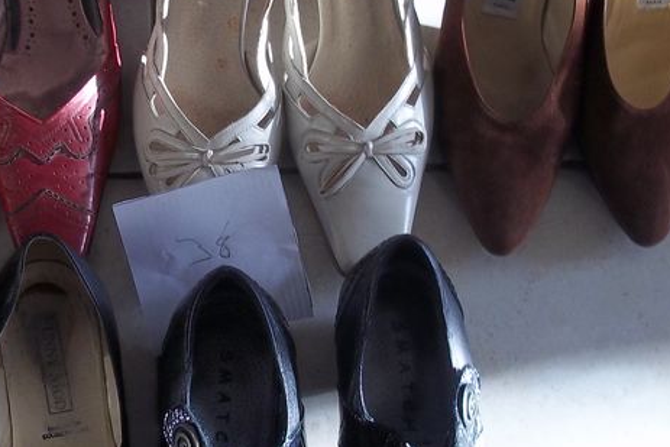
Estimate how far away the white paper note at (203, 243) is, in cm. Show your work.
Edge pixels: (132, 279), (298, 238)
Real size: about 9.6 cm
Size in the image = sqrt((298 - 132)^2 + (279 - 238)^2) = 171 px
Focal length: about 1500 px
Distance from the camera = focal length * real size / size in the image = 1500 * 9.6 / 171 = 84.2 cm
